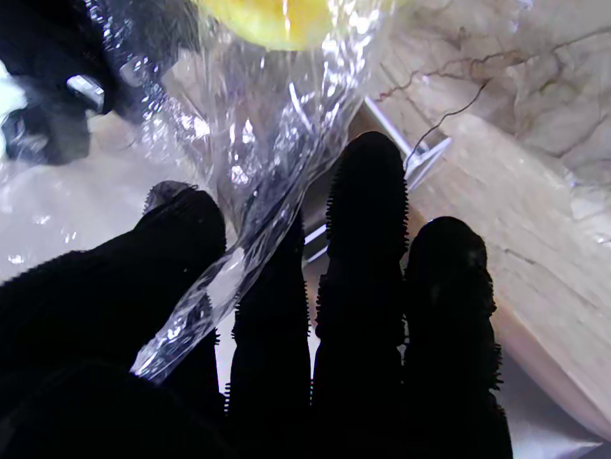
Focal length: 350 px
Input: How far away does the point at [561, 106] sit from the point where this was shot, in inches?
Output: Approximately 6.2 in.
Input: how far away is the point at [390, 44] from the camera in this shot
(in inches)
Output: Somewhere near 10.3 in.
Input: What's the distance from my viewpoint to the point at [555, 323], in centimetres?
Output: The point at [555, 323] sits about 33.0 cm away.
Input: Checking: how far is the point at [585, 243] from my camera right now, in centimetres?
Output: It's about 20.9 cm away.
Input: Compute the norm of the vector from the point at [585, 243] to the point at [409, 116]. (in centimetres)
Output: About 16.6 cm, straight-line.
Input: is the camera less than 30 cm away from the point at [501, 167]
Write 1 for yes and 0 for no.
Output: 1
